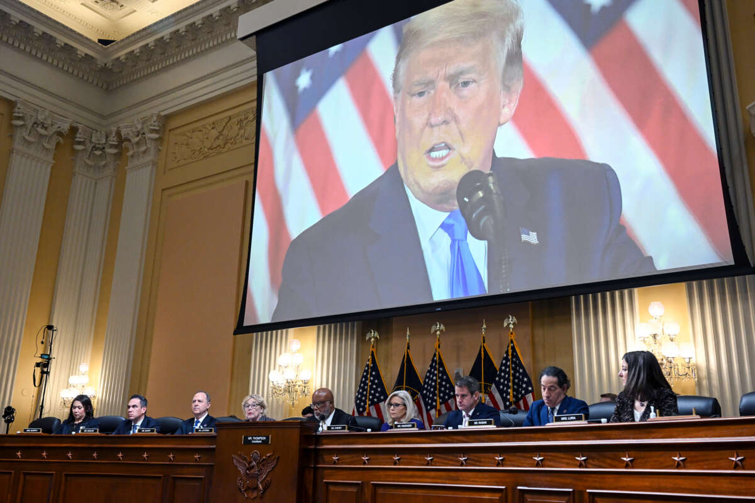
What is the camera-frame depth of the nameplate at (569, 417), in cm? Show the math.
Edge pixels: (553, 419), (585, 417)
Actual span across the line of sight ≈ 16.3 cm
Span in pixels = √((585 − 553)² + (419 − 417)²) = 32 px
Focal length ≈ 720 px
Depth = focal length × actual span ÷ span in pixels = 720 × 16.3 ÷ 32 = 366.8 cm
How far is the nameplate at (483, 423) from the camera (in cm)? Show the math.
Edge pixels: (467, 423), (494, 422)
Actual span across the line of sight ≈ 15.1 cm
Span in pixels = √((494 − 467)² + (423 − 422)²) = 27 px
Depth = focal length × actual span ÷ span in pixels = 720 × 15.1 ÷ 27 = 402.7 cm
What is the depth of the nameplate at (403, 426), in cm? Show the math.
Edge pixels: (392, 426), (417, 426)
Actual span across the line of sight ≈ 14.9 cm
Span in pixels = 417 − 392 = 25 px
Depth = focal length × actual span ÷ span in pixels = 720 × 14.9 ÷ 25 = 429.1 cm
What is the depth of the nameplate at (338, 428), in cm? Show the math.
Edge pixels: (325, 428), (347, 428)
Actual span across the line of sight ≈ 14.2 cm
Span in pixels = 347 − 325 = 22 px
Depth = focal length × actual span ÷ span in pixels = 720 × 14.2 ÷ 22 = 464.7 cm
